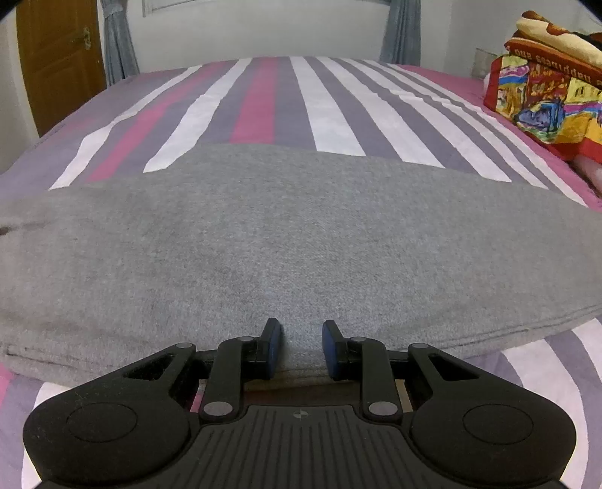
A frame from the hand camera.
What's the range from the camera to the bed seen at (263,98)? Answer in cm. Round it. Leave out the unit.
45

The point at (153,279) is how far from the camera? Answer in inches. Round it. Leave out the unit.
6

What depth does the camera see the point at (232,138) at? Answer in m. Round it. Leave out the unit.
0.33

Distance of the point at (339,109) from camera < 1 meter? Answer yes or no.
yes

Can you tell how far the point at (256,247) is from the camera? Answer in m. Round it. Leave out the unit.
0.18

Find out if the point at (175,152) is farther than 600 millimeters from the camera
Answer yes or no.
no

